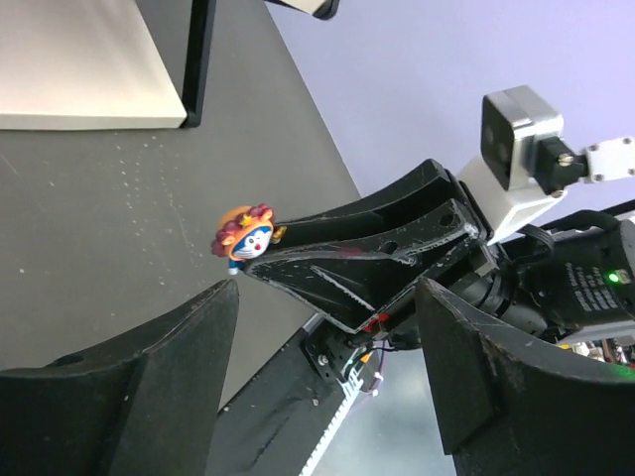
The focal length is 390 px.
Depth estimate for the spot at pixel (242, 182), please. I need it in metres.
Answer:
0.504
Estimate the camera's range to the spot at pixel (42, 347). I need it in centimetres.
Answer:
28.0
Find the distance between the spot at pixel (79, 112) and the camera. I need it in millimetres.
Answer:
330
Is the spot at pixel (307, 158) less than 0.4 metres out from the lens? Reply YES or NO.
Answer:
NO
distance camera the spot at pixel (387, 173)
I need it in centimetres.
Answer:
75.3
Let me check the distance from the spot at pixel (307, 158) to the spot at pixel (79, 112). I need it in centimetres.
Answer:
36.5
